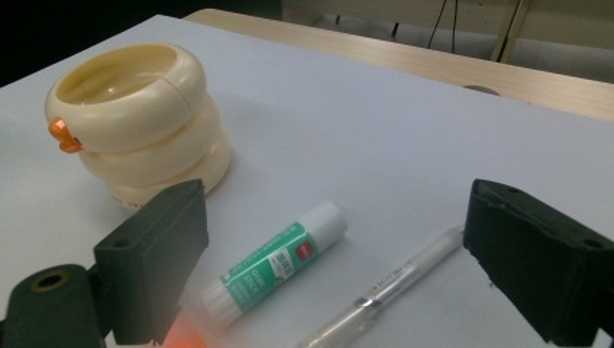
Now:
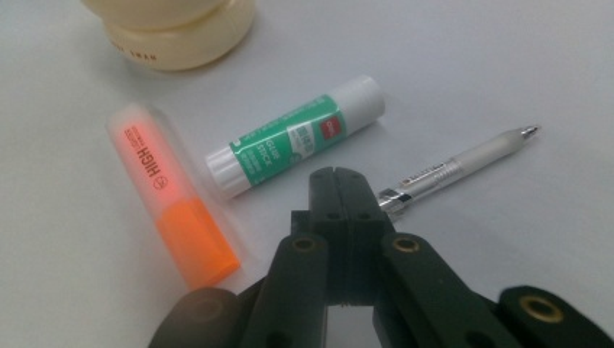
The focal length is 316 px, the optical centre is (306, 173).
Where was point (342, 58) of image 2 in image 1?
[307, 183]
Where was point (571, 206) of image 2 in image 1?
hidden
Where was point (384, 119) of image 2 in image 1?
[349, 233]
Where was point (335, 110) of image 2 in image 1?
[306, 235]
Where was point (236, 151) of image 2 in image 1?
[226, 283]
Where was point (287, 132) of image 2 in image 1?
[268, 260]
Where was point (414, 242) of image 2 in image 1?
on the gripper
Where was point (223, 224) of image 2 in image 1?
out of view
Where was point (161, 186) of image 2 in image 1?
hidden
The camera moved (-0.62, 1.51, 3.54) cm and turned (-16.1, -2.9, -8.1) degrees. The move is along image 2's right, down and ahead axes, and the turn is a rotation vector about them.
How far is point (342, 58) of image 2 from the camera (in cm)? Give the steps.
Same point in image 1: (307, 183)
Lens distortion: small
Corrected for the turn = (307, 183) rotated by (16.1, 2.9, 8.1) degrees = (328, 94)
Parallax in y = 94 - 58 = 36 px
Pixels from centre = 94 - 173 = -79 px
Depth = (focal length * move down - pixels from centre * move ahead) / parallax = (316 * 1.51 - (-79) * 3.54) / 36 = (477.16 - (-279.66)) / 36 = 756.82 / 36 = 21.0 cm
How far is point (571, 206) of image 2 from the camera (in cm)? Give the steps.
Same point in image 1: hidden, so can't triangulate
Estimated depth ~ 15.0 cm
